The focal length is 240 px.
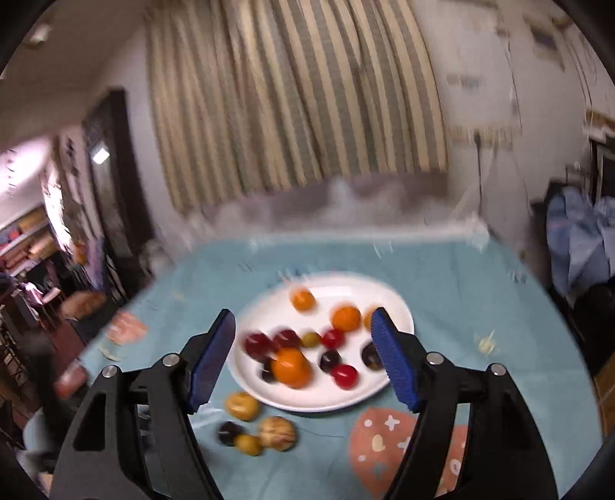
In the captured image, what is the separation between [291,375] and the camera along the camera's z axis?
24.3 cm

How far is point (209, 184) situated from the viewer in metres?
1.167

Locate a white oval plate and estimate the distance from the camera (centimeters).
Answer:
[314,395], 24.4 centimeters

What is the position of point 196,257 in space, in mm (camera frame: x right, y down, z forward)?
(-347, 21, 705)

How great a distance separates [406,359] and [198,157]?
131.0 cm

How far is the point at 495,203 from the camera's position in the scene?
83.1 cm

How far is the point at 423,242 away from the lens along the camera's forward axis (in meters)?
0.500

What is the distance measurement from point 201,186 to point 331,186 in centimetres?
68.6

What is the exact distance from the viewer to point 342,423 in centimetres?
20.4

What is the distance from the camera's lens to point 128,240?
51.34 inches

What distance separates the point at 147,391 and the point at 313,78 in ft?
3.601

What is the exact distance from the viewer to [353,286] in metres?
0.394

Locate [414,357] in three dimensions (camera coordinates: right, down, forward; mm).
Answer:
(42, 41, 76)

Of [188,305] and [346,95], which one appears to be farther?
[346,95]

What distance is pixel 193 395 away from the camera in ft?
0.202

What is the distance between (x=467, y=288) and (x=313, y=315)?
0.268 m

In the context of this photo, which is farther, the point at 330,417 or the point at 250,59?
the point at 250,59

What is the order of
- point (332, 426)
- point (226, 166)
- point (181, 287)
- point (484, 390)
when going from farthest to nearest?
point (226, 166) → point (181, 287) → point (332, 426) → point (484, 390)
